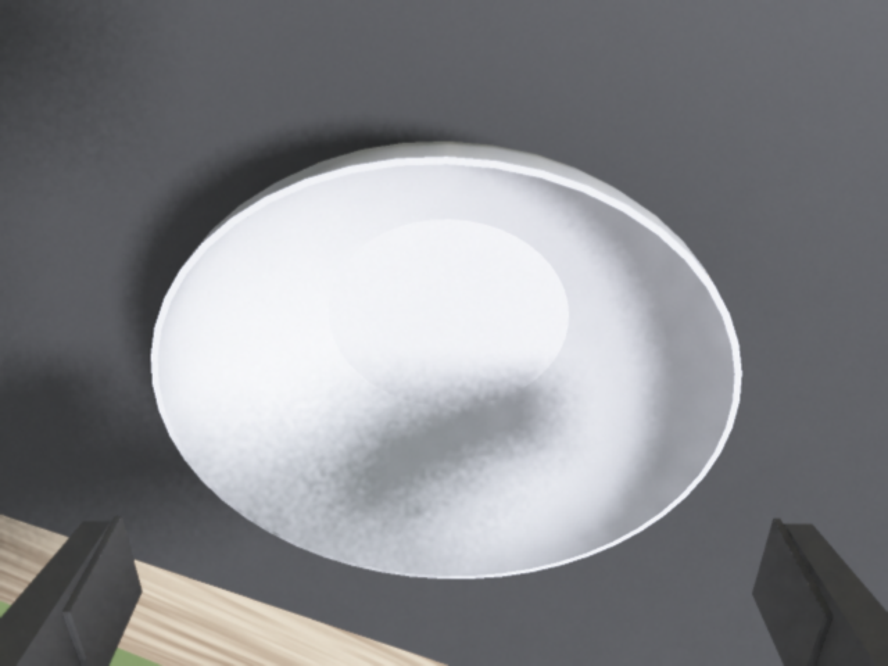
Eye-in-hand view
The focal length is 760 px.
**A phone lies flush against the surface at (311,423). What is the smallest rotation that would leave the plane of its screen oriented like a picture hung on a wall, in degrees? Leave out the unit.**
55

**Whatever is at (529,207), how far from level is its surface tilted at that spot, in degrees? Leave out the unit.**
32

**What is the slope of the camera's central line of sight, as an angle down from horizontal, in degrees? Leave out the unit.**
50

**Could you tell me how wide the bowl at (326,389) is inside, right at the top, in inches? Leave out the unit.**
4

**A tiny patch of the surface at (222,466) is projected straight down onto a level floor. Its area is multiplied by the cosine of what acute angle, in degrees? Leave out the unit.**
76

